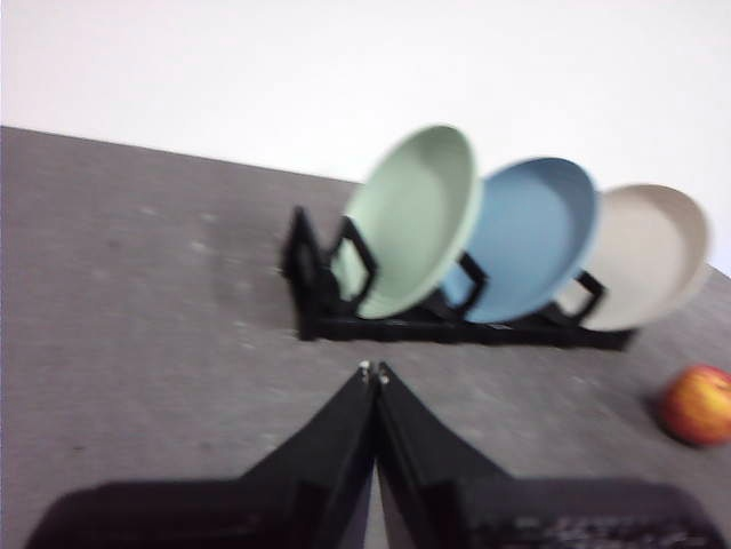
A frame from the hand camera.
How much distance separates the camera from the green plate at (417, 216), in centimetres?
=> Maybe 52.1 centimetres.
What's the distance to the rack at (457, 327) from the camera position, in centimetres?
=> Roughly 52.7 centimetres.
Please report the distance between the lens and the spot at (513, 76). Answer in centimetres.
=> Looks like 86.6 centimetres.
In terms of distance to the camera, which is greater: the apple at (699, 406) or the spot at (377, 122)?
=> The spot at (377, 122) is the more distant one.
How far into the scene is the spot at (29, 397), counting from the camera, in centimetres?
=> About 33.8 centimetres from the camera.
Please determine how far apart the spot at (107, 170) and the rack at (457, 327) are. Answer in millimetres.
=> Just about 472 millimetres.
